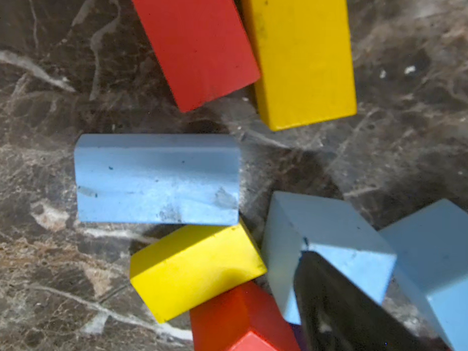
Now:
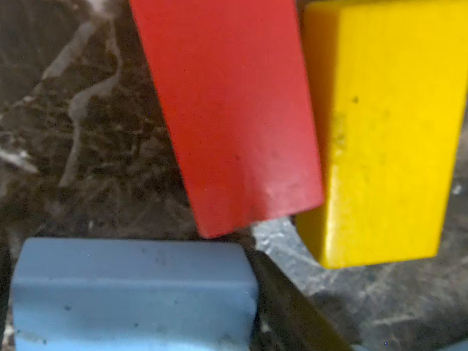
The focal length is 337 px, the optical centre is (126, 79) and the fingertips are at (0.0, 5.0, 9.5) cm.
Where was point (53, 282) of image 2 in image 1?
[101, 149]
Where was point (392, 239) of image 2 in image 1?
[318, 102]
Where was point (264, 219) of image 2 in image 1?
[222, 95]
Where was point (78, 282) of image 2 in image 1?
[117, 149]
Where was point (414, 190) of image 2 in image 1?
[325, 63]
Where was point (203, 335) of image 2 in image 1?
[204, 189]
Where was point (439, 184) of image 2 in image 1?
[343, 57]
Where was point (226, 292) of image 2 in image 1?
[217, 154]
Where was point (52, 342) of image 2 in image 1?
[101, 195]
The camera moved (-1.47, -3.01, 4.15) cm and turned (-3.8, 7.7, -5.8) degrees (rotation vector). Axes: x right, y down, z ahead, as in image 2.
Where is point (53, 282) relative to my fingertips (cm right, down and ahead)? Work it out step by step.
Same point in image 1: (101, 149)
Lens distortion: small
With the camera's turn undone = (101, 149) rotated by (3.8, -7.7, 5.8) degrees = (49, 122)
Parallax in y = 122 - 282 = -160 px
Pixels from centre = 122 - 79 = 43 px
Depth = (focal length * move down - pixels from centre * move ahead) / parallax = (337 * (-3.01) - 43 * 4.15) / (-160) = (-1014.37 - 178.45) / (-160) = -1192.82 / (-160) = 7.5 cm
Right of the camera: about -1.6 cm
Down from the camera: about 4.2 cm
Offset = (right, down, depth) - fingertips = (-1.6, 4.2, 7.5) - (0.0, 5.0, 9.5) = (-1.6, -0.8, -2.0) cm
Between the fingers? maybe
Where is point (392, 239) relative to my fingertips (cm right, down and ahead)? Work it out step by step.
Same point in image 1: (318, 102)
Lens distortion: small
With the camera's turn undone = (318, 102) rotated by (3.8, -7.7, 5.8) degrees = (259, 95)
Parallax in y = 95 - 239 = -144 px
Pixels from centre = 95 - 79 = 16 px
Depth = (focal length * move down - pixels from centre * move ahead) / parallax = (337 * (-3.01) - 16 * 4.15) / (-144) = (-1014.37 - 66.4) / (-144) = -1080.77 / (-144) = 7.5 cm
Right of the camera: about 6.0 cm
Down from the camera: about 3.3 cm
Offset = (right, down, depth) - fingertips = (6.0, 3.3, 7.5) - (0.0, 5.0, 9.5) = (6.0, -1.7, -2.0) cm
Between the fingers? no
